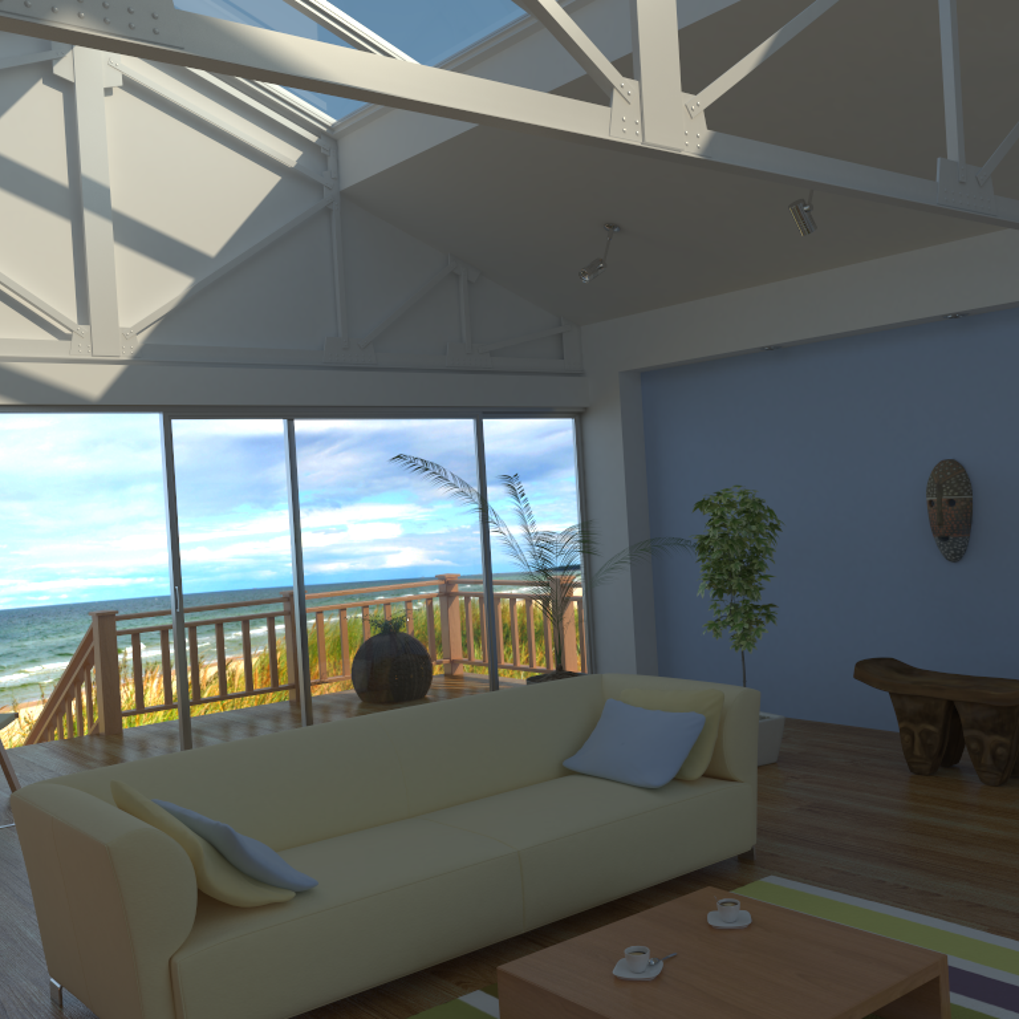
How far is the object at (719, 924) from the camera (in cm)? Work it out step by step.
Edges: (706, 920), (751, 919)
True size ~ 12.3 cm
Size in the image = sqrt((751 - 706)**2 + (920 - 919)**2) = 45 px
Focal length ~ 1180 px
Distance from the camera = focal length * true size / size in the image = 1180 * 12.3 / 45 = 322.5 cm
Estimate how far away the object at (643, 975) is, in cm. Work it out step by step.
Edges: (612, 969), (662, 970)
True size ~ 12.5 cm
Size in the image = sqrt((662 - 612)**2 + (970 - 969)**2) = 50 px
Distance from the camera = focal length * true size / size in the image = 1180 * 12.5 / 50 = 295.0 cm
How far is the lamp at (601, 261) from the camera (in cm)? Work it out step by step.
Edges: (616, 224), (585, 283)
True size ~ 36.5 cm
Size in the image = sqrt((616 - 585)**2 + (283 - 224)**2) = 67 px
Distance from the camera = focal length * true size / size in the image = 1180 * 36.5 / 67 = 642.8 cm
